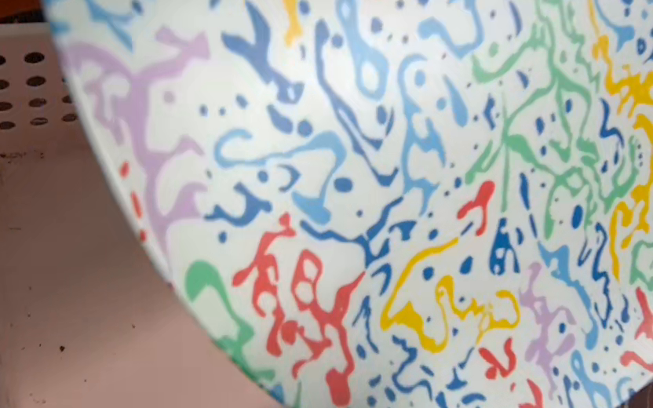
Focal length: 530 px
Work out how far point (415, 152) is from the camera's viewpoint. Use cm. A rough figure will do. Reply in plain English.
Measured from the camera, point (415, 152) is 11 cm away.
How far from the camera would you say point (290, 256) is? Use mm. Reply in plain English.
From where the picture was taken, point (290, 256) is about 97 mm away.
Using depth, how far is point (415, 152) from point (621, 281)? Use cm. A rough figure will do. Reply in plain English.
As the crow flies, point (415, 152) to point (621, 281) is 9 cm.
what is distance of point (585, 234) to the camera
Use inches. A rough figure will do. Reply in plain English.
Point (585, 234) appears at a camera distance of 6 in.
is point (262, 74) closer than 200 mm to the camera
Yes
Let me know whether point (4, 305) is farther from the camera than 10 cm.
Yes
